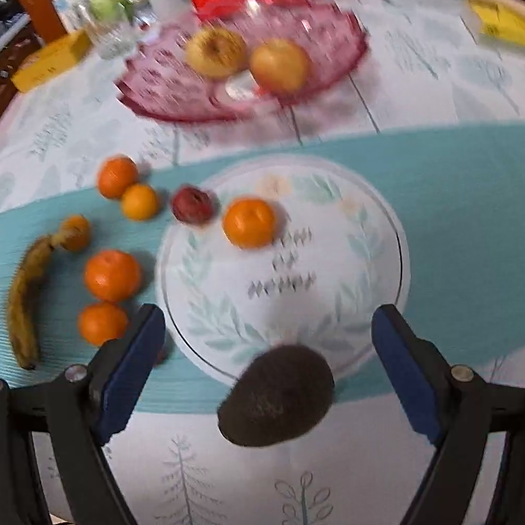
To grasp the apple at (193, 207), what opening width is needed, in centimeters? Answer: ~3.7 centimeters
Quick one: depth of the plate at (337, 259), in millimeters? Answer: ~238 millimeters
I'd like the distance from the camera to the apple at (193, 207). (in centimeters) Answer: ~25.0 centimeters
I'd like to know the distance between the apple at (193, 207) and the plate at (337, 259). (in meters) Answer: ~0.121 meters
